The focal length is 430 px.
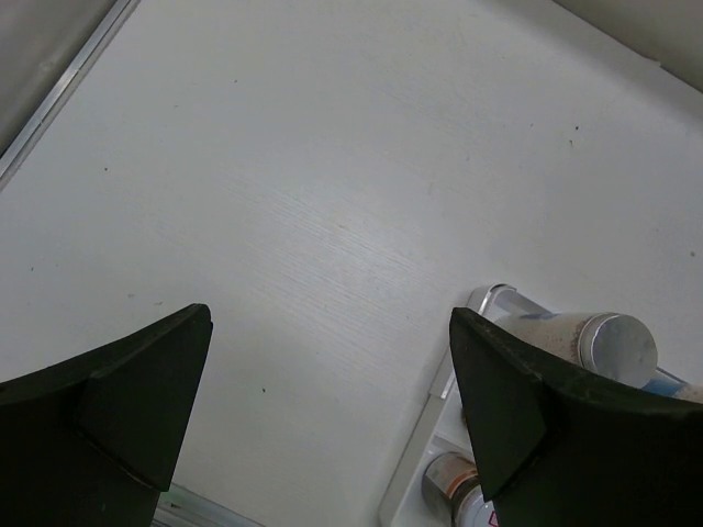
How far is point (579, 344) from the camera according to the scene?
321mm

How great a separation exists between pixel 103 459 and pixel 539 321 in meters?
0.378

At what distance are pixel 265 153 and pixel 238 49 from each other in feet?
0.401

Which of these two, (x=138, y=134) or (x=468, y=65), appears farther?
(x=468, y=65)

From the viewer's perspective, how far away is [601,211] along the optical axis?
20.23 inches

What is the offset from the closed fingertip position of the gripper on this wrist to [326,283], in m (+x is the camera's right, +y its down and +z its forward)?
(-0.012, 0.000, 0.296)

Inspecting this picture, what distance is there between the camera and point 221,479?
401 mm

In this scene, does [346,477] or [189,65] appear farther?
[189,65]

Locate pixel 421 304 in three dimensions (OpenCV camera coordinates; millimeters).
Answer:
(83, 39, 459)

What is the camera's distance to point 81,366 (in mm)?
91

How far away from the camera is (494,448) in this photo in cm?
10.4

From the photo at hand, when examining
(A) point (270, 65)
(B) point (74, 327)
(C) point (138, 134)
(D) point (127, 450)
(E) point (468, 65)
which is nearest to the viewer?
(D) point (127, 450)

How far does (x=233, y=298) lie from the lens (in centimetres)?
42.8

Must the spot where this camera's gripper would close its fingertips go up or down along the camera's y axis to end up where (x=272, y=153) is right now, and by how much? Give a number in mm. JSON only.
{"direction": "up", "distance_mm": 138}

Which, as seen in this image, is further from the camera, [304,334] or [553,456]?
[304,334]

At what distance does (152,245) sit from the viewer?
0.423 metres

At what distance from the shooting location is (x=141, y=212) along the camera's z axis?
1.397 ft

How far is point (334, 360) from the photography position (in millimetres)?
435

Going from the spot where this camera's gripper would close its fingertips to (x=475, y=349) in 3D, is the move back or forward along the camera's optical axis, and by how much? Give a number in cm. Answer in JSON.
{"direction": "back", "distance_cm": 2.9}

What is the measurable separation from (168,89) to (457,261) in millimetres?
358

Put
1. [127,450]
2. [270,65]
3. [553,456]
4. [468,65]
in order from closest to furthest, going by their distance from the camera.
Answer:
[553,456], [127,450], [270,65], [468,65]

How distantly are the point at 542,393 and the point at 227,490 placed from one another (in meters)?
0.399

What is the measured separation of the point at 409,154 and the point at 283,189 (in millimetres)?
146

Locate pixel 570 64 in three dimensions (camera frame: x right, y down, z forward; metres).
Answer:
(0.287, -0.257, 0.538)

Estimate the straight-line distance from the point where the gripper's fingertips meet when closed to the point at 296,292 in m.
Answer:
0.292

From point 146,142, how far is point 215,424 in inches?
11.41

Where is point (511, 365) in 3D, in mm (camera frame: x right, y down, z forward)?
(36, 21, 93)
